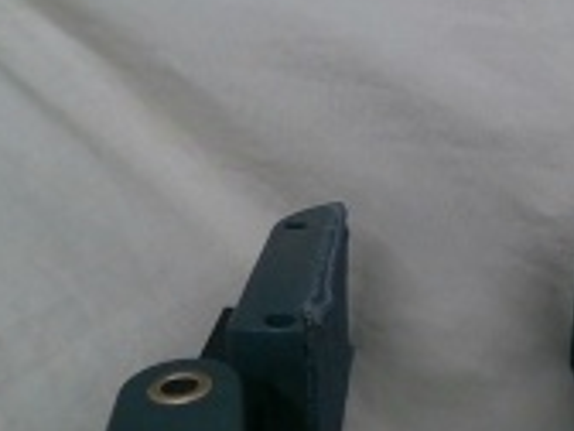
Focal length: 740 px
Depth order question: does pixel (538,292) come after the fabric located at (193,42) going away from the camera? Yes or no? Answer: no
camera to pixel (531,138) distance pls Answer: about 113 millimeters
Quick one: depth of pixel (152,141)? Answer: about 122 millimeters
